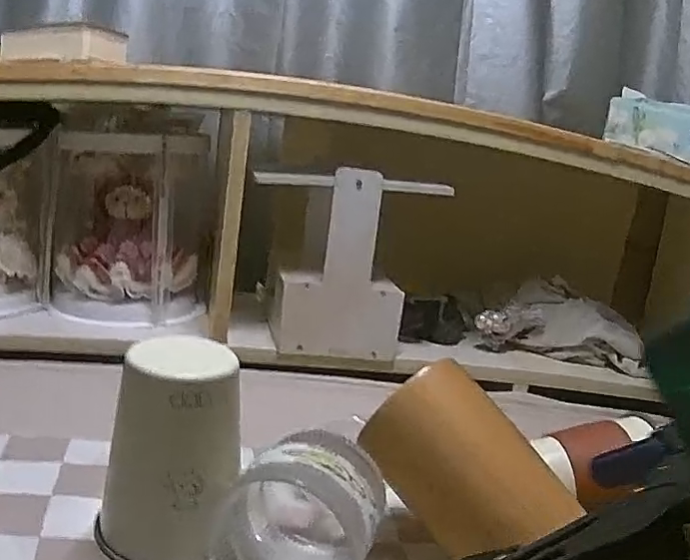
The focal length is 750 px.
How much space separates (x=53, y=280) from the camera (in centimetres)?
80.1

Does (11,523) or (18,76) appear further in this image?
(18,76)

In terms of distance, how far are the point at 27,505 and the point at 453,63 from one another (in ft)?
2.868

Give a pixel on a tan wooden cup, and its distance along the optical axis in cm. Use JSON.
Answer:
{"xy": [466, 469], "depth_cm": 33.8}

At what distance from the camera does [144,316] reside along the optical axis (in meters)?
0.783

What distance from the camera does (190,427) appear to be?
32.7cm

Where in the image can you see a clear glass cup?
(297, 529)

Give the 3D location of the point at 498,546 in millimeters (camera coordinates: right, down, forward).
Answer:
(74, 120, 326)

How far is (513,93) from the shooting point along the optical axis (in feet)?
3.494

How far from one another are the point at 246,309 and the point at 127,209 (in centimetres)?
17.8

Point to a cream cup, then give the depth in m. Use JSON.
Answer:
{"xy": [172, 459], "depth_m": 0.327}

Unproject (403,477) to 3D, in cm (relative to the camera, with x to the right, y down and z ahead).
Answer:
(2.9, 9.4, 35.2)

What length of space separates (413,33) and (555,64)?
22.8 centimetres

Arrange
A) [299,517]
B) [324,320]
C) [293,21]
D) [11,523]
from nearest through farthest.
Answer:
[299,517]
[11,523]
[324,320]
[293,21]

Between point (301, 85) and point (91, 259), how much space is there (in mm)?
298

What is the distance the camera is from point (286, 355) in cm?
76.2

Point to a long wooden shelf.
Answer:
(247, 190)

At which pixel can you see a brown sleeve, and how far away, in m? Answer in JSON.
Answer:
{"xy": [591, 449], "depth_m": 0.405}

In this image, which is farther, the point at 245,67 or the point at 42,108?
the point at 245,67

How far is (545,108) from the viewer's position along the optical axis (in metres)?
1.093

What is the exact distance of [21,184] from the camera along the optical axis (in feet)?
2.546

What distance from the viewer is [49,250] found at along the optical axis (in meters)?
0.798
